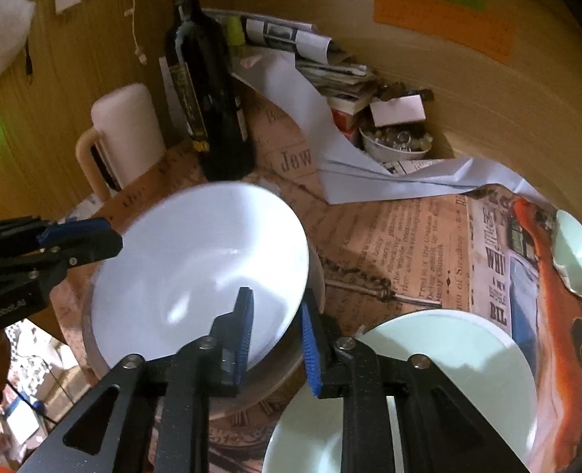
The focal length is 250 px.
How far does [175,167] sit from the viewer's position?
0.296 metres

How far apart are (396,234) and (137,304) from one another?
231 millimetres

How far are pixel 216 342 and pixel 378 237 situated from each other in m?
0.191

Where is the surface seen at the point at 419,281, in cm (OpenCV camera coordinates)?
(11.2, 3.8, 19.1)

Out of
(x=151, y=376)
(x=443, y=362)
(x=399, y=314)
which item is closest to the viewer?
(x=151, y=376)

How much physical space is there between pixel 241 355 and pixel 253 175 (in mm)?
250

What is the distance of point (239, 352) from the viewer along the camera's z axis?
72 millimetres

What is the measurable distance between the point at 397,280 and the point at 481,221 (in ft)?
0.532

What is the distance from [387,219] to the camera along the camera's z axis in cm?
24.2

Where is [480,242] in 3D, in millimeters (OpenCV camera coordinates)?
(213, 7, 217)

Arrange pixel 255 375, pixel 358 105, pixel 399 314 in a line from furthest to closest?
pixel 358 105, pixel 399 314, pixel 255 375

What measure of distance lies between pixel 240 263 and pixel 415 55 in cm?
35.0

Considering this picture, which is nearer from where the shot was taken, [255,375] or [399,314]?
[255,375]

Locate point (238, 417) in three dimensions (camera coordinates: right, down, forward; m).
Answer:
(-0.030, 0.112, 0.120)

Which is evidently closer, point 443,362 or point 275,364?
point 275,364

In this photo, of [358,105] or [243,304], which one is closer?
[243,304]

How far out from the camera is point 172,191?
0.974 ft

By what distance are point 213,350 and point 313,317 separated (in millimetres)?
40

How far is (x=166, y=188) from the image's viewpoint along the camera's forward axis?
290mm

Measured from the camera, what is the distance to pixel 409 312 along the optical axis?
0.172m

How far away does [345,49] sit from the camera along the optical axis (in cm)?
29.0

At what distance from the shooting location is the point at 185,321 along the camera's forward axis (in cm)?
13.9

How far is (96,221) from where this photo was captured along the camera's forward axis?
130 mm
